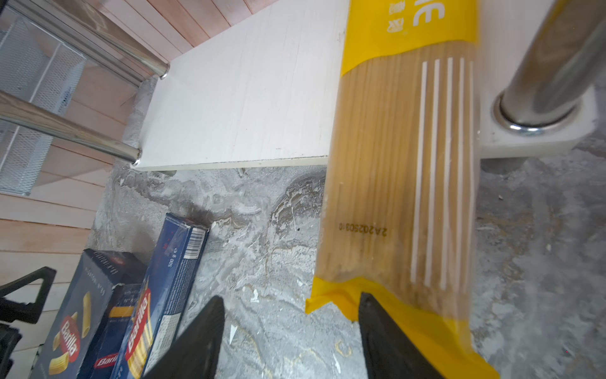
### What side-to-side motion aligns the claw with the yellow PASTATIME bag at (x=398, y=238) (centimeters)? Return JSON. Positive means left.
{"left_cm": -5.4}

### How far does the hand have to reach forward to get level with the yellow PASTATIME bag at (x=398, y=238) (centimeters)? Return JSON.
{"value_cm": 1.7}

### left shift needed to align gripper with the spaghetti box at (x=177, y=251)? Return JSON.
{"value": true}

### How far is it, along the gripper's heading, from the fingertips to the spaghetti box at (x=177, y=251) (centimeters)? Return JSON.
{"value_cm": 15.3}

